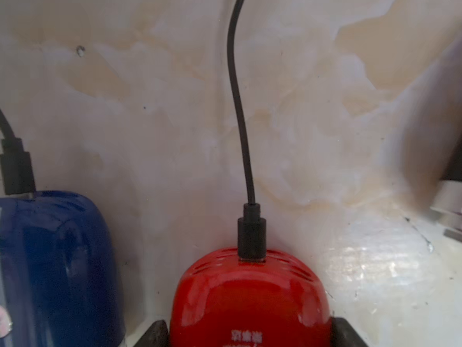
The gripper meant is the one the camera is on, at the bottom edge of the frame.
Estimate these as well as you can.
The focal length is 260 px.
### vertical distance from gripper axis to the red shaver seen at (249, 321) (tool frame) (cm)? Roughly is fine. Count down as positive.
-2

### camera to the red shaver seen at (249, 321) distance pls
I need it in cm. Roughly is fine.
8

